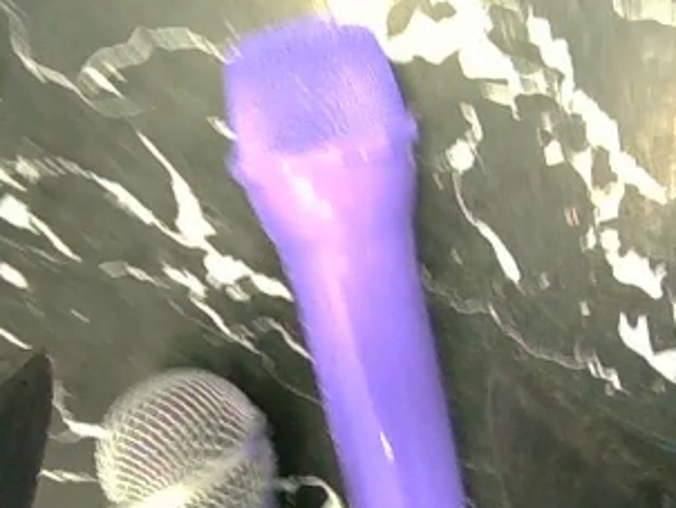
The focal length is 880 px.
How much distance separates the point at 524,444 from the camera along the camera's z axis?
129mm

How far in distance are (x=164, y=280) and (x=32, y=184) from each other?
52mm

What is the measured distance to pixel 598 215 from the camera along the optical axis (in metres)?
0.254

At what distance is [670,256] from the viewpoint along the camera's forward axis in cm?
25.4

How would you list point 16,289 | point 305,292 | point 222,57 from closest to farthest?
point 305,292 < point 222,57 < point 16,289

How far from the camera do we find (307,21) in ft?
0.824

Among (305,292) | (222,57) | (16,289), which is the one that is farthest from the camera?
(16,289)

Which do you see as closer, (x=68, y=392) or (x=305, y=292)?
(x=305, y=292)

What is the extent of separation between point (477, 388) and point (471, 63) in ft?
0.315

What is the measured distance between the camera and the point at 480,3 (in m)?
0.245

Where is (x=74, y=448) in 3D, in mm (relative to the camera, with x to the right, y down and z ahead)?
(-89, 66, 290)

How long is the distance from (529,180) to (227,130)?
8.9 centimetres

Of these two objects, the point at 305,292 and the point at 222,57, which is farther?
the point at 222,57

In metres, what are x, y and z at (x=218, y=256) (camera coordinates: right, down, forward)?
(-0.037, 0.001, 0.269)

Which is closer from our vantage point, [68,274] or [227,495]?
[227,495]

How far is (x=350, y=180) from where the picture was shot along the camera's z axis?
0.698 ft

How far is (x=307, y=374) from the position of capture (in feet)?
0.899

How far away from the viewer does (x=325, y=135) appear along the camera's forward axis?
0.211 metres

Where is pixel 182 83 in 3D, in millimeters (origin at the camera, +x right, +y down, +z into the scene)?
(-46, -50, 259)

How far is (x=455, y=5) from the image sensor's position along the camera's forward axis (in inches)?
9.68

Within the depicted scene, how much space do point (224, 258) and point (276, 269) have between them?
0.054 feet

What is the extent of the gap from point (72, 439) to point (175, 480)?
73mm
